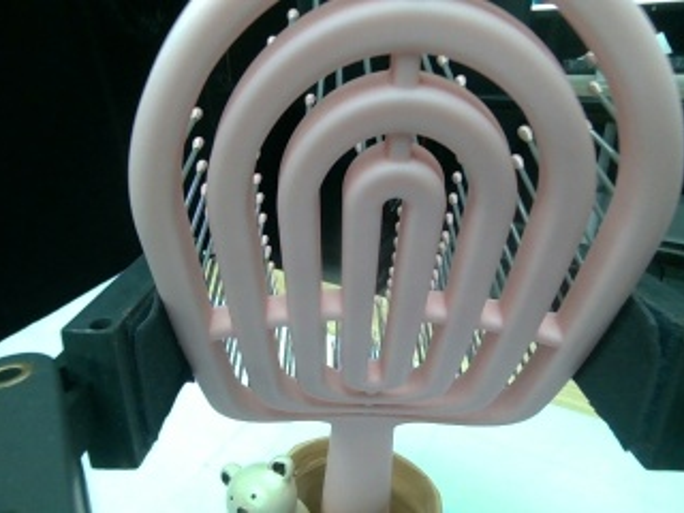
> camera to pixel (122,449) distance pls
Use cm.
~7.0cm
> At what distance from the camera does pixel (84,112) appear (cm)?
~109.1cm
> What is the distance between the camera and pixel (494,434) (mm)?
~305mm
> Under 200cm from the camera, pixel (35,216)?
Yes
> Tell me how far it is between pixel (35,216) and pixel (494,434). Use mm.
~1112mm
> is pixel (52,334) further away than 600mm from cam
No
